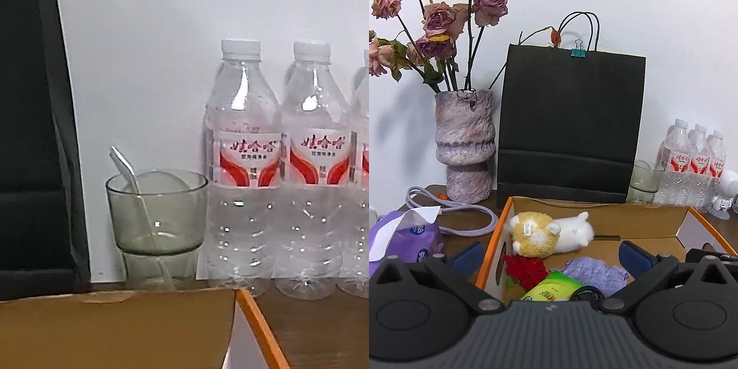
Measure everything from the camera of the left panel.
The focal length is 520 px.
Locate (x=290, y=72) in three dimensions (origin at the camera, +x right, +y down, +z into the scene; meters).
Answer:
(0.097, -0.102, 0.451)

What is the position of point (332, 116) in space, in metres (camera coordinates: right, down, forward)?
(0.126, -0.061, 0.425)

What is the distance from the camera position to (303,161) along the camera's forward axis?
424 millimetres

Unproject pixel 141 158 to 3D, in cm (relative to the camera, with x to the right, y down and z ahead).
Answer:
(-3.9, -2.4, 47.4)

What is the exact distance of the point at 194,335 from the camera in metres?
0.324

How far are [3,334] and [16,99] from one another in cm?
15.8

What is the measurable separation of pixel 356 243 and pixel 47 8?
1.052 feet

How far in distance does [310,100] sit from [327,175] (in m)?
0.064

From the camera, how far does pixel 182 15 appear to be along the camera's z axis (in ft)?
1.445

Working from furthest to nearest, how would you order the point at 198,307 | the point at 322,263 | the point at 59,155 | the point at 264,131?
the point at 322,263 → the point at 264,131 → the point at 59,155 → the point at 198,307

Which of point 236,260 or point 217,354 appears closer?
point 217,354

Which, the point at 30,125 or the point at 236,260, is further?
the point at 236,260

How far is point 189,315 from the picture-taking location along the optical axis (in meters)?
0.320

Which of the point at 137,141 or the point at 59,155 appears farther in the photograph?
the point at 137,141

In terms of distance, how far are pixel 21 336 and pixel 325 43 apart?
33.4 cm

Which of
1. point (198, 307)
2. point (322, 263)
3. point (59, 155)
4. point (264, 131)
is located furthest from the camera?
point (322, 263)

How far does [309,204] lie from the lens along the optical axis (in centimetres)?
43.4

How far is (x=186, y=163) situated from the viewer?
0.479 m

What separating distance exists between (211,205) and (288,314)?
115 millimetres

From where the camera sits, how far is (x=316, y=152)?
1.382 ft

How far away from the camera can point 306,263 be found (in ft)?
1.503

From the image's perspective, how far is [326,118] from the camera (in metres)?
0.424

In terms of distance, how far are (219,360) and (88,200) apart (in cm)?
20.6
